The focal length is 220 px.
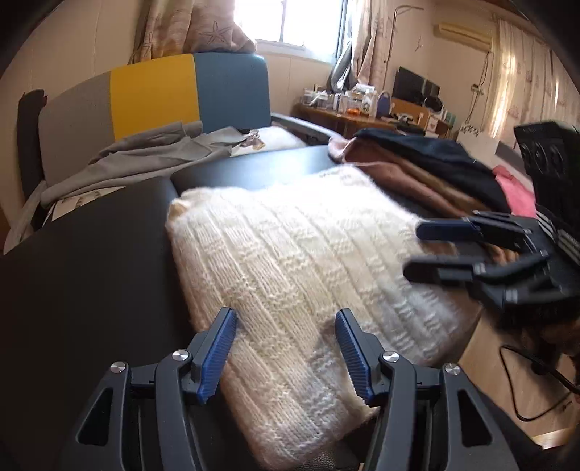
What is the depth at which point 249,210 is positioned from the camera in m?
0.174

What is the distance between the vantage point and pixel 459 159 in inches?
13.42

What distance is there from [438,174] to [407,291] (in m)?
0.372

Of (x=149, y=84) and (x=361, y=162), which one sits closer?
(x=361, y=162)

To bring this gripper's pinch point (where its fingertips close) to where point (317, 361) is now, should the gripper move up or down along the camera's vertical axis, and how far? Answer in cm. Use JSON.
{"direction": "down", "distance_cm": 2.6}

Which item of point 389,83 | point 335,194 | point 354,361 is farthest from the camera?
point 389,83

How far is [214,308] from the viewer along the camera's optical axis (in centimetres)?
12.8

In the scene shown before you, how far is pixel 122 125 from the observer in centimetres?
60.6

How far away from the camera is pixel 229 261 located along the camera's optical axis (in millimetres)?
142

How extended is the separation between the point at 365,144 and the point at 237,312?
50.2cm

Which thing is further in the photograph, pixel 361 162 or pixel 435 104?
pixel 435 104

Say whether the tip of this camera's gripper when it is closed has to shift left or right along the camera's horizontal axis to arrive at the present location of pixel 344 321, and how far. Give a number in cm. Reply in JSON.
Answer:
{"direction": "right", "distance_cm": 3.0}

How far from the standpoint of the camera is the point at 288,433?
8.5 cm

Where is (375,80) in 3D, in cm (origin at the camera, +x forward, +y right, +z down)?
(126.1, 70.3, -134.8)

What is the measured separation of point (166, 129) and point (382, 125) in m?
1.280

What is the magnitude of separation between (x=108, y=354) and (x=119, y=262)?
0.127m

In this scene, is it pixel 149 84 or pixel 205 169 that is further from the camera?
pixel 149 84

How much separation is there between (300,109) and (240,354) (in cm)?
159.1

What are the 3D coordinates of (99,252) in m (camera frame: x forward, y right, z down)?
(0.235, -0.266, 0.001)

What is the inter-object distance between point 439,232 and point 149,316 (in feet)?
0.912

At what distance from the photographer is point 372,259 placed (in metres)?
0.154

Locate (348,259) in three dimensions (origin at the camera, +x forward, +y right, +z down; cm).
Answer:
(15.1, 4.4, 0.6)

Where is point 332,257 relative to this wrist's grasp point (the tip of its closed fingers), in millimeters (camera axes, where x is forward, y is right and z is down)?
(19, 32, -31)

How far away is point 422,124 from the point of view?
1.633 metres

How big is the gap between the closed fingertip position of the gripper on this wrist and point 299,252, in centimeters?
3.9

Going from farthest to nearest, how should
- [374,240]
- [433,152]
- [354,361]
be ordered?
1. [433,152]
2. [374,240]
3. [354,361]

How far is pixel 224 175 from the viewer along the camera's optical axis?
0.411m
